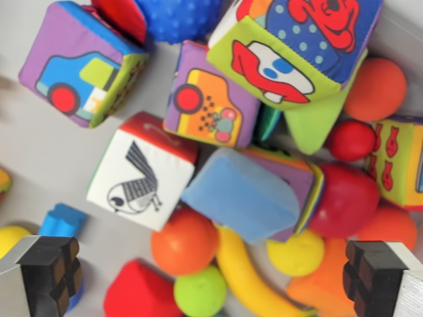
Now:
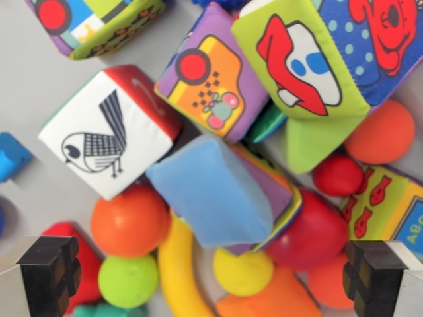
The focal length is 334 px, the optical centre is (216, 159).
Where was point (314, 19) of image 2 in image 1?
[265, 35]
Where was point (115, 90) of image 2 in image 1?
[133, 140]
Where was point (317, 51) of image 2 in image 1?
[278, 57]
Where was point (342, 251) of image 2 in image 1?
[378, 206]
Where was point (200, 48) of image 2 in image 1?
[188, 82]
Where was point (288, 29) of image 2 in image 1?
[249, 48]
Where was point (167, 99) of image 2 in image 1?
[177, 132]
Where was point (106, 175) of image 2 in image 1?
[150, 211]
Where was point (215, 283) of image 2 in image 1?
[278, 272]
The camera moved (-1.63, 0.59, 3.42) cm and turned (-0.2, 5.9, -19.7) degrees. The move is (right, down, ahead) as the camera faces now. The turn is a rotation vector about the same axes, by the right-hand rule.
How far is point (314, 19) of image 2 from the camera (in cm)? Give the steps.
Match in image 1: (265, 35)
Lens distortion: small
Without the rotation = (265, 35) rotated by (0.2, -5.9, 19.7) degrees = (269, 53)
Parallax in x = 269 - 314 = -45 px
Pixels from centre = 269 - 216 = 53 px
Depth = (focal length × move right - pixels from centre × move ahead) / parallax = (334 × (-1.63) - 53 × 3.42) / (-45) = (-544.42 - 181.26) / (-45) = -725.68 / (-45) = 16.1 cm
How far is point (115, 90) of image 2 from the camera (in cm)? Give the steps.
Match in image 1: (133, 140)
Lens distortion: small
Without the rotation = (133, 140) rotated by (0.2, -5.9, 19.7) degrees = (108, 105)
Parallax in y = 105 - 90 = 15 px
Pixels from centre = 105 - 159 = -54 px
Depth = (focal length × move down - pixels from centre × move ahead) / parallax = (334 × 0.59 - (-54) × 3.42) / 15 = (197.06 - (-184.68)) / 15 = 381.74 / 15 = 25.4 cm
